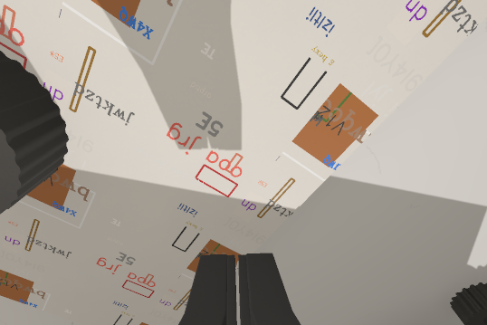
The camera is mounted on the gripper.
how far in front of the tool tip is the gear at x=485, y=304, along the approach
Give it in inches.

The gear at x=485, y=304: 1.1 inches.

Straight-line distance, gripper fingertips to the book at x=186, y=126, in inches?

Something like 2.0 inches.

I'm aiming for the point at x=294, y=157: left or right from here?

Right!

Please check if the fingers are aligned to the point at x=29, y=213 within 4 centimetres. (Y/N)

N

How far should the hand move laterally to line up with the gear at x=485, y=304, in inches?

Just about 5.0 inches to the right.

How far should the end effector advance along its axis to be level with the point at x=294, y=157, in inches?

1.1 inches from the fingertips.

